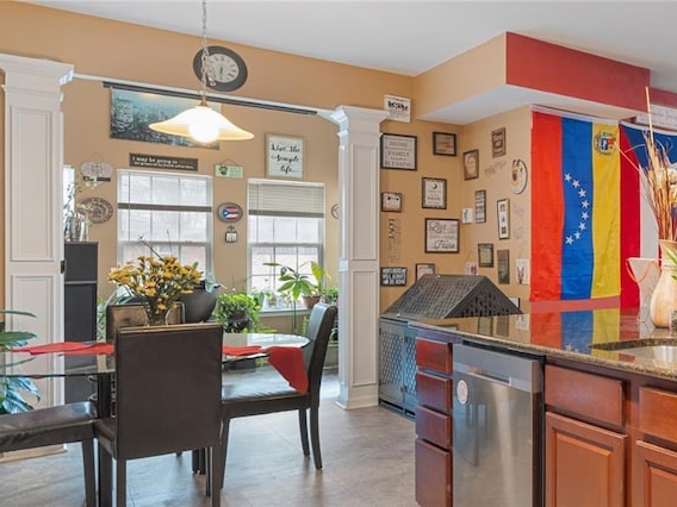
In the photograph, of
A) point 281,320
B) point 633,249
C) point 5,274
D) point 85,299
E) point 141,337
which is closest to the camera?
point 141,337

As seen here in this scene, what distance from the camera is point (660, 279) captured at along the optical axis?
2.32 meters

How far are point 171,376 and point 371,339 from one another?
94.5 inches

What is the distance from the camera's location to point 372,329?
442cm

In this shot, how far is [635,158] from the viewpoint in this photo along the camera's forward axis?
4706 millimetres

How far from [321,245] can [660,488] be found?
5.84 meters

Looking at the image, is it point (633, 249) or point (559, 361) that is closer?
point (559, 361)

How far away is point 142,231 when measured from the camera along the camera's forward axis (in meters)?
6.29

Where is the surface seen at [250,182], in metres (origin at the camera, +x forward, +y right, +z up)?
(6.67, -1.11, 0.89)

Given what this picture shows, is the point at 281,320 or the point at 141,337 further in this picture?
the point at 281,320

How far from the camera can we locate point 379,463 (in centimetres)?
319

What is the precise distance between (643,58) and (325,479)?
3.93 m

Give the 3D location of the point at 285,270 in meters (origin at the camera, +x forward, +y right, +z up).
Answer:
(6.82, -0.68, -0.22)

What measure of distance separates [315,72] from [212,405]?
283 cm

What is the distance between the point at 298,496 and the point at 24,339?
70.3 inches

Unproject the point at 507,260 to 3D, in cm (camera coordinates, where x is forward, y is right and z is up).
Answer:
(439, 139, -5)

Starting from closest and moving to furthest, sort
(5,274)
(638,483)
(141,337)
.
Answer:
1. (638,483)
2. (141,337)
3. (5,274)

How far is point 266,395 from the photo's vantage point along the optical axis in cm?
293

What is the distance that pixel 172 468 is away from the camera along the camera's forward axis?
3.10 meters

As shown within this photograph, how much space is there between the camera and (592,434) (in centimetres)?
171

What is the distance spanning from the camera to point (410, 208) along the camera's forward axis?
4647 mm

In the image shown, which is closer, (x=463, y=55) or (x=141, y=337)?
(x=141, y=337)

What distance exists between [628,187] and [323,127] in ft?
12.3
